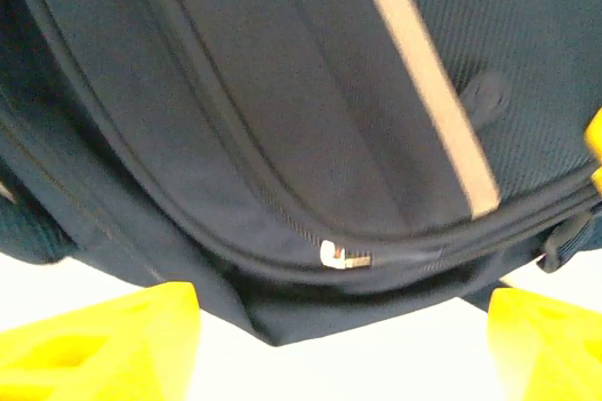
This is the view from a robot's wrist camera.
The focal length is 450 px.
Operator: The backpack @ (319, 71): how do the jaws need to move on all three axes to get there?
Robot: Left: 0.9 cm, up: 4.0 cm, forward: 6.5 cm
